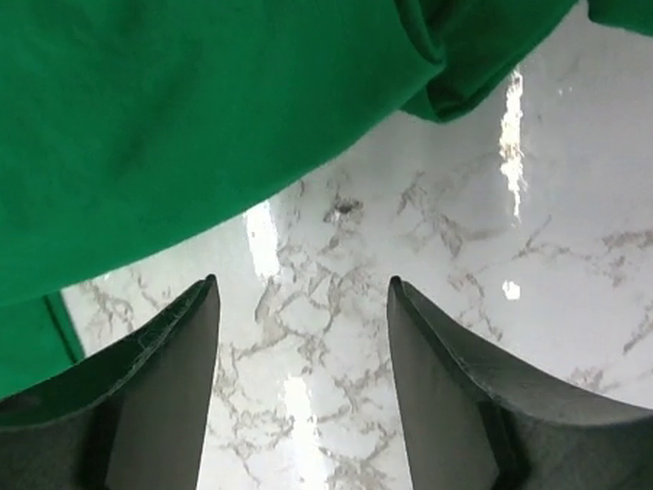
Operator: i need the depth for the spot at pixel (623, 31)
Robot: 13.9cm.
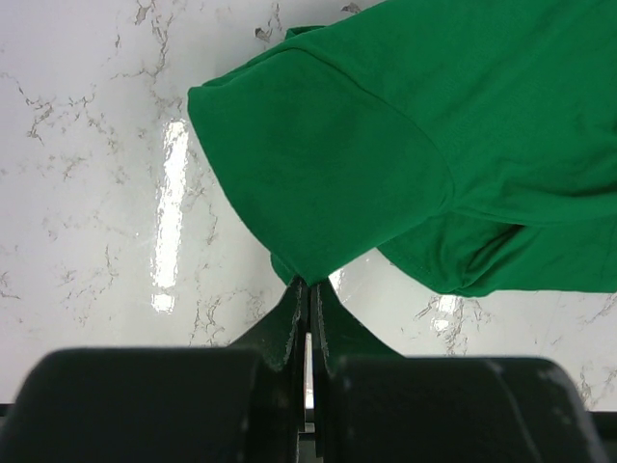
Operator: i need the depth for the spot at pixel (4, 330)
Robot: 25.8cm.
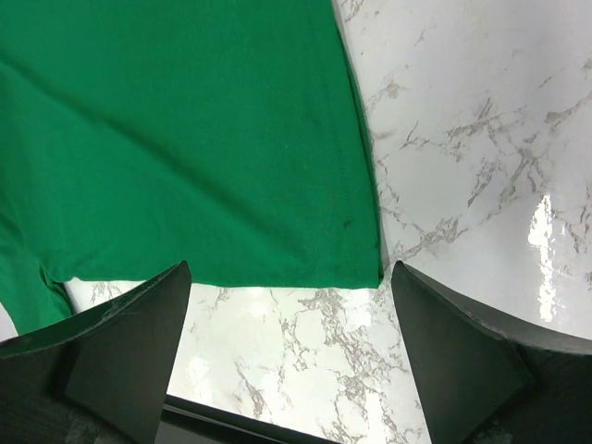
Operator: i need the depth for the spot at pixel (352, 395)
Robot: 25.4cm.
